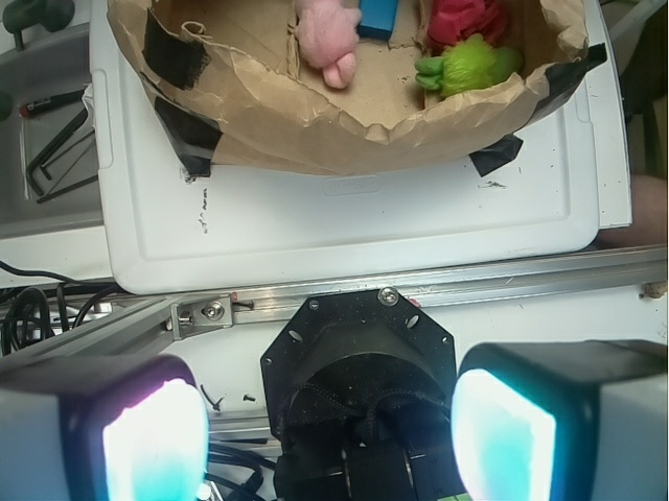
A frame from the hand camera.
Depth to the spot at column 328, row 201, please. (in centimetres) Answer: 28.9 cm
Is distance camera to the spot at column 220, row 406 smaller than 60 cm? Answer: Yep
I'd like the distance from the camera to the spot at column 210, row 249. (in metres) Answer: 0.295 m
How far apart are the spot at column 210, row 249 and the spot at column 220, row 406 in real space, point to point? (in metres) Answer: 0.143 m
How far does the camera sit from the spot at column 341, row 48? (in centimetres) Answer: 24.6 cm
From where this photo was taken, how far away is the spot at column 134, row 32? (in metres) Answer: 0.169 m
